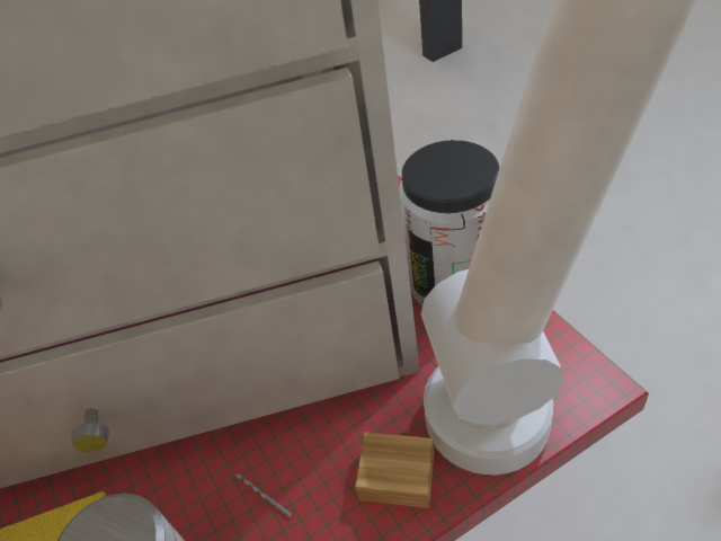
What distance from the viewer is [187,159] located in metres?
0.37

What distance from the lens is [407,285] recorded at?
1.655ft

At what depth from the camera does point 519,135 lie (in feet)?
1.12

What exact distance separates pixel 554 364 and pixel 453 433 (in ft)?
0.38

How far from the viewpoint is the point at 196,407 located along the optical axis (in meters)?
0.53

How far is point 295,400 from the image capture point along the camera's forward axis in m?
0.56

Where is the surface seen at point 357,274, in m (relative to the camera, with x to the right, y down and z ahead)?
(-0.002, 0.003, 0.471)

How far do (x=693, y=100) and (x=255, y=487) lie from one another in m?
2.18

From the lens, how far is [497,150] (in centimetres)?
217.5

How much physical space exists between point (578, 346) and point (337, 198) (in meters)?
0.29

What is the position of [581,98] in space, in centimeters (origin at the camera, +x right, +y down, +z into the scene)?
(10.1, -7.9, 30.6)

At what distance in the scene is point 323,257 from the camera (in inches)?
17.54

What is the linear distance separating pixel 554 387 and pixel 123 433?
340 mm

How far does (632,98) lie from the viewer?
1.004ft

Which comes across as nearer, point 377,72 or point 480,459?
point 377,72

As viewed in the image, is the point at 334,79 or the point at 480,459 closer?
the point at 334,79

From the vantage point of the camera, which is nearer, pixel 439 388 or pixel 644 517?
pixel 439 388
